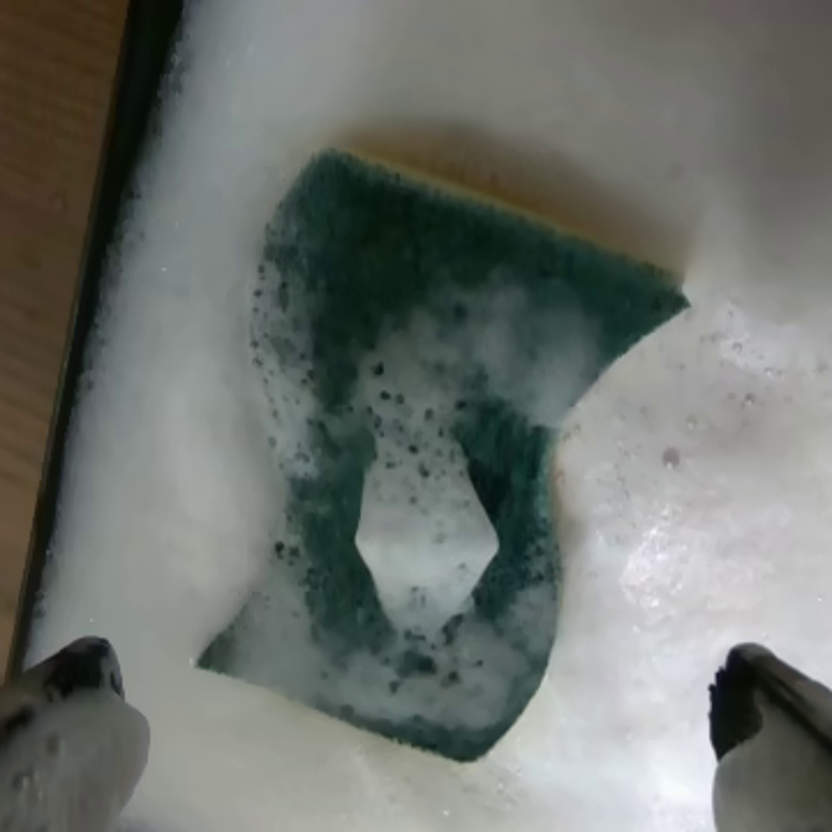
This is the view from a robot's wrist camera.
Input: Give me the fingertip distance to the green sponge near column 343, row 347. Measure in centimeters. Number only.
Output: 6.2
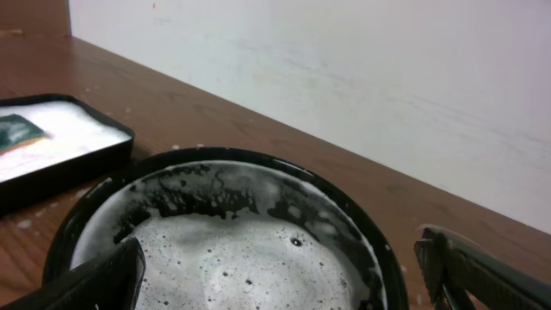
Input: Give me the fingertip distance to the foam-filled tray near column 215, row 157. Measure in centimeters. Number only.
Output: 36.5
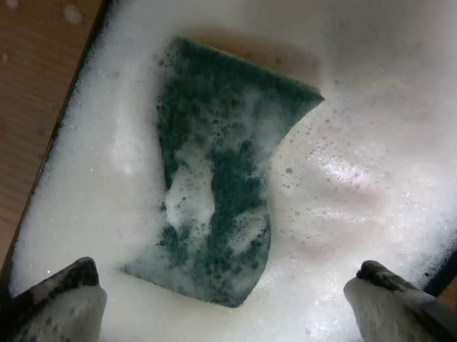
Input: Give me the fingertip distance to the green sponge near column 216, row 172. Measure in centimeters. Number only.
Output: 6.2
